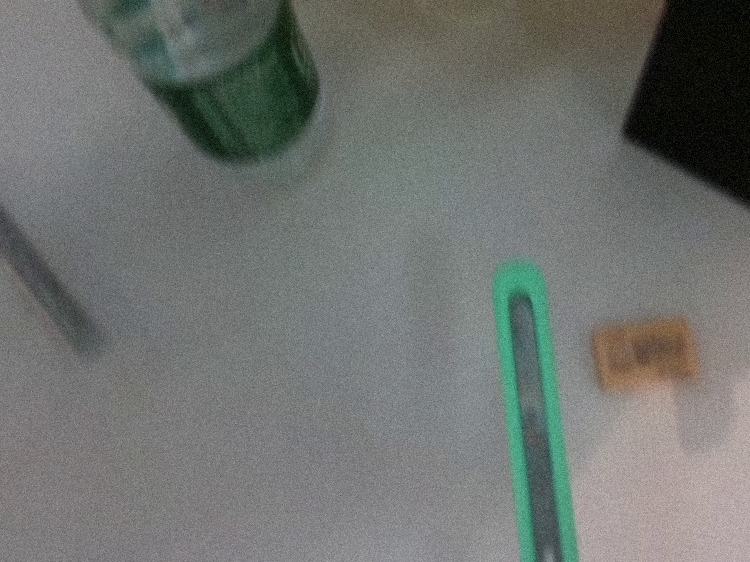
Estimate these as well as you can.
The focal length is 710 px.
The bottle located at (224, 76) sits 229 millimetres from the camera.
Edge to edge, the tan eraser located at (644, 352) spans 22 millimetres.
